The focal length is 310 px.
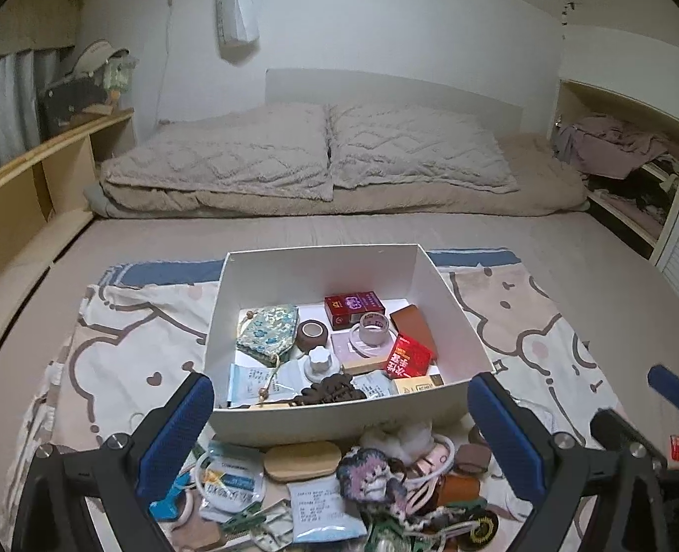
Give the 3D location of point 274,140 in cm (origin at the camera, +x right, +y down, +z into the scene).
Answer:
(-19.4, -40.9, 84.0)

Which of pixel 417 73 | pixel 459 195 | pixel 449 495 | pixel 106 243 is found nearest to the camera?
pixel 449 495

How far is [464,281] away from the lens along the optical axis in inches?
22.40

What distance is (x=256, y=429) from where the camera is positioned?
267 millimetres

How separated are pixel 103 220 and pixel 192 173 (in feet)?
1.118

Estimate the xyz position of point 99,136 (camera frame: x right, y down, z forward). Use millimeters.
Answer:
(-994, -595, 880)

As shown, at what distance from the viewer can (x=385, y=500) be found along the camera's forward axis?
0.708 ft

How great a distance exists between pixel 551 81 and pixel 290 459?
177.2 cm

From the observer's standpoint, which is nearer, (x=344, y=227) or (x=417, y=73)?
(x=344, y=227)

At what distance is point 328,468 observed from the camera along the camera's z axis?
28.0 centimetres

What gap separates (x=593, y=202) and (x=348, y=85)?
119.7 cm

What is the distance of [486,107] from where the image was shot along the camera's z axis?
110.3 centimetres

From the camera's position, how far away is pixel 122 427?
28.9cm

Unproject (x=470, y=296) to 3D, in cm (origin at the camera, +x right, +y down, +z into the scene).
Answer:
(25.2, 3.8, 55.0)

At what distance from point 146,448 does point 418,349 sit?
395 mm

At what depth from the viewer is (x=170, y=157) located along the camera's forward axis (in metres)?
0.752

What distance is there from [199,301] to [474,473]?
49.4cm

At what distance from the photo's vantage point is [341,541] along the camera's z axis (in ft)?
0.650

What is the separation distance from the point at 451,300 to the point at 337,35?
106.0cm

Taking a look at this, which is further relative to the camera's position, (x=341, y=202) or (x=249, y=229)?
(x=341, y=202)

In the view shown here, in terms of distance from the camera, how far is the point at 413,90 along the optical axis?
104.1 cm

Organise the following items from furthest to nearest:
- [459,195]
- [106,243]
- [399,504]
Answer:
[459,195], [106,243], [399,504]

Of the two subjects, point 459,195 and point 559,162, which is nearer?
point 459,195
